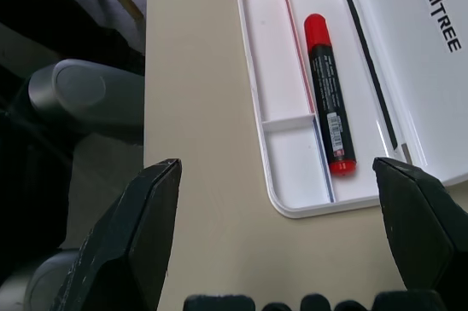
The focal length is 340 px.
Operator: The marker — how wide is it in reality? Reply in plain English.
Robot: The real-world width of the marker is close to 1.8 cm.
